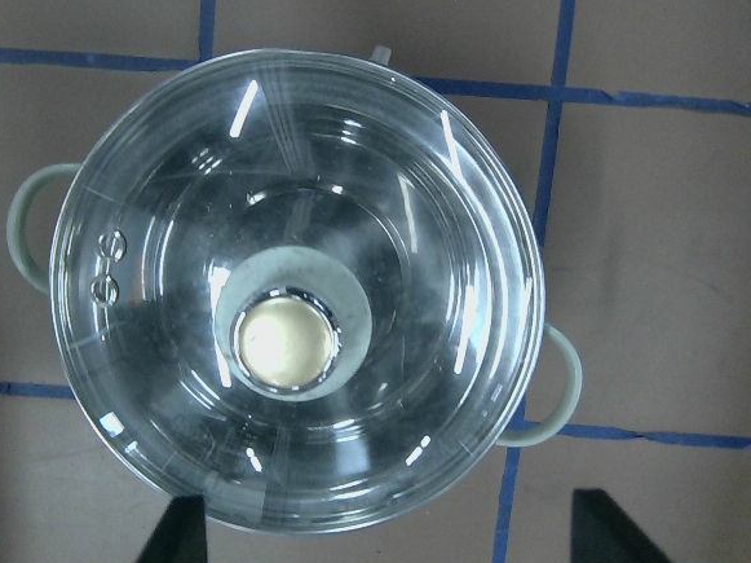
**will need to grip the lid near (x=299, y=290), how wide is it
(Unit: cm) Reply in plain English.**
The lid near (x=299, y=290) is roughly 23.9 centimetres across.

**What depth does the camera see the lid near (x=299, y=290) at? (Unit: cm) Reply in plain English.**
The lid near (x=299, y=290) is at a depth of 24.0 centimetres.

